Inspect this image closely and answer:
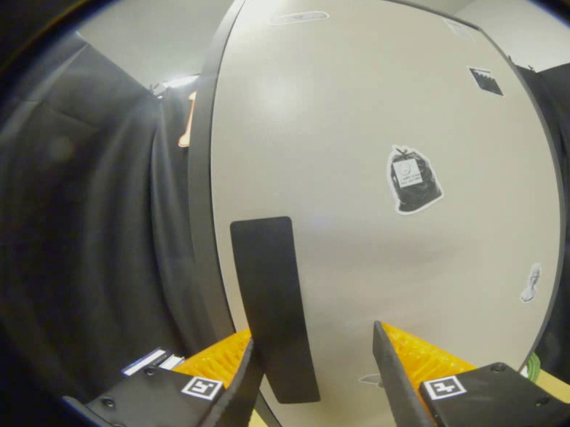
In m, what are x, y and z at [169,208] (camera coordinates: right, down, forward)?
(-0.344, -0.023, 0.648)

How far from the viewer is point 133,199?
629mm

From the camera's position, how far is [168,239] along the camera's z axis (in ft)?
2.12

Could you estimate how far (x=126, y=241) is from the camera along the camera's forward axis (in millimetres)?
611

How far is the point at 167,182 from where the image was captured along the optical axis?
0.64 meters

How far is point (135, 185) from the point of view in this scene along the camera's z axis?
63.5cm

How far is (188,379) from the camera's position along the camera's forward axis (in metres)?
0.07

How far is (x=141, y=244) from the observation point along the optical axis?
611 millimetres

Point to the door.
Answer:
[384, 251]

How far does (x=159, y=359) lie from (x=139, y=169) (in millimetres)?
599

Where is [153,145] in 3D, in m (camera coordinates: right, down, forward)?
(-0.438, -0.259, 0.668)

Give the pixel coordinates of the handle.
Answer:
(274,309)

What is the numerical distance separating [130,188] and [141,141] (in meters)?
0.19

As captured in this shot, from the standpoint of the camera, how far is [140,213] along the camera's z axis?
61.8 centimetres
